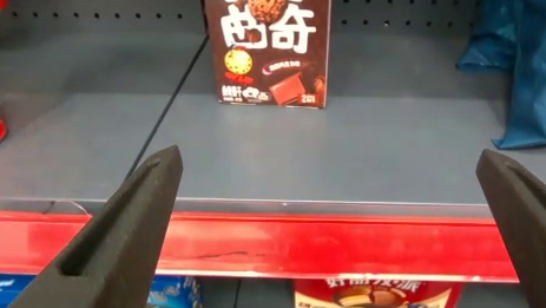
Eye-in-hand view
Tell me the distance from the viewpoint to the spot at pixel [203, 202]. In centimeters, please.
24.1cm
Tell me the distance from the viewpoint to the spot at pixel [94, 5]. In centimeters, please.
47.4cm
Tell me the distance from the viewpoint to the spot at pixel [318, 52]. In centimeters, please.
30.6cm
